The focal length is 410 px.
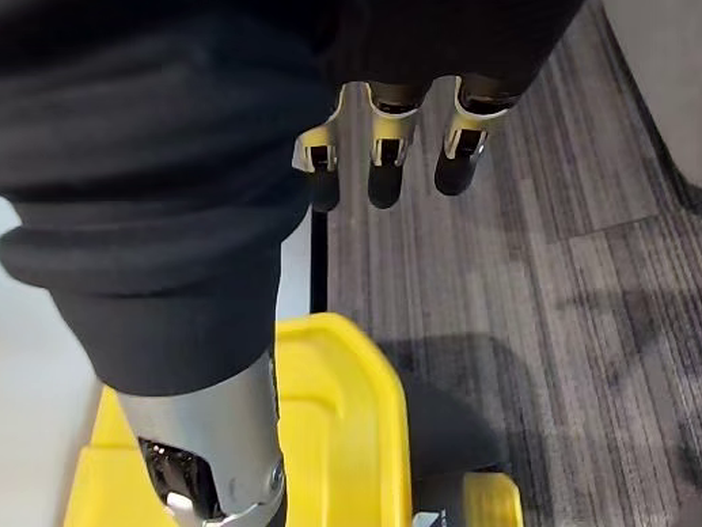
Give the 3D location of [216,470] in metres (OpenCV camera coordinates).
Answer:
(-0.022, 0.034, 0.064)

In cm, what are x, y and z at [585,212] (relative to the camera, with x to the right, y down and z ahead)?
(33.3, -7.1, 60.8)

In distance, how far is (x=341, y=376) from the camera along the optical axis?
243mm

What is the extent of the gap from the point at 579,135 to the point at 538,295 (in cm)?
25.9

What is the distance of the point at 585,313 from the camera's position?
0.56 meters

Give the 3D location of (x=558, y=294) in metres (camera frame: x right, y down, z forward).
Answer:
(0.288, 0.043, 0.587)

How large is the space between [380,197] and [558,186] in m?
0.56

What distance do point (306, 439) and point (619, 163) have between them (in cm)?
60.2

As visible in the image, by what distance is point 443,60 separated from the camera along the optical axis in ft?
0.23

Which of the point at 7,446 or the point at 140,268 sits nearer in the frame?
the point at 140,268

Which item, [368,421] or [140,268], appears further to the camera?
[368,421]

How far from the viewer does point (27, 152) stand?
4.3 centimetres

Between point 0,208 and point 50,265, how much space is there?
1.491 feet

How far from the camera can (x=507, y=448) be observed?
0.55 metres

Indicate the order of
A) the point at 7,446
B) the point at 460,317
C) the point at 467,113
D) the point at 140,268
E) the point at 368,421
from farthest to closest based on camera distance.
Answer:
the point at 460,317, the point at 7,446, the point at 368,421, the point at 467,113, the point at 140,268

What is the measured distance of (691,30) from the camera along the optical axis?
304mm

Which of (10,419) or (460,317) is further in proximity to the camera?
(460,317)

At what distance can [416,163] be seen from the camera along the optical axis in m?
0.81

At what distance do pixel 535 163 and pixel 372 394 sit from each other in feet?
1.89

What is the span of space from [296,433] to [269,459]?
17.7 centimetres

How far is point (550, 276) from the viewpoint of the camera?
1.973ft

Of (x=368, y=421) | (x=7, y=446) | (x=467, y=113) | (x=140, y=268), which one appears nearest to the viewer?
(x=140, y=268)

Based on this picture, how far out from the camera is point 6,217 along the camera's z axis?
0.38m
